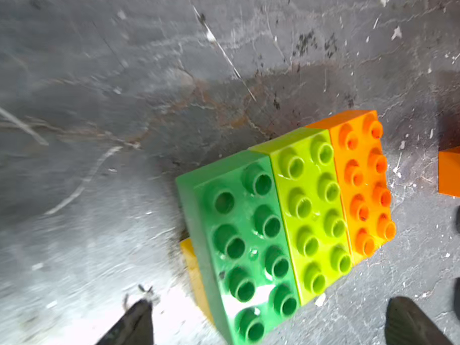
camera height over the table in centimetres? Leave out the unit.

14.5

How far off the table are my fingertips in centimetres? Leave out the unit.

7.0

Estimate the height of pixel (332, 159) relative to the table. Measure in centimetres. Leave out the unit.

4.2

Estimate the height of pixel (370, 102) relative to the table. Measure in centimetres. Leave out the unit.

0.0

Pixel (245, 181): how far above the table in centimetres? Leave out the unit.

3.9

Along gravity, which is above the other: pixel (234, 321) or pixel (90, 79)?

pixel (234, 321)

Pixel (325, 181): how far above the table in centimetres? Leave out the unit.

4.2

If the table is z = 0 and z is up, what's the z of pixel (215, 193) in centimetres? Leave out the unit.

4.0

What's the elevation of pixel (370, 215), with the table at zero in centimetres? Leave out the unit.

4.2

